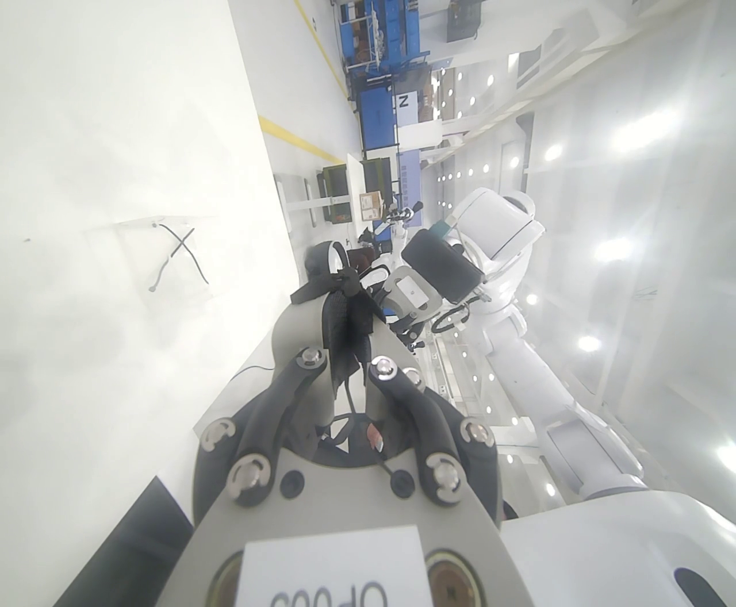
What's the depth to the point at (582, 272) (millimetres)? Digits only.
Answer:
4111
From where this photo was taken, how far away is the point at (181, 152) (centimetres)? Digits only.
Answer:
32.0
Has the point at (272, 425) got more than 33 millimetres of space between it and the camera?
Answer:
yes
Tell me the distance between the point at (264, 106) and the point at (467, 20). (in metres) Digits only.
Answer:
4.774
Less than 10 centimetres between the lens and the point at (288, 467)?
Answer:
yes
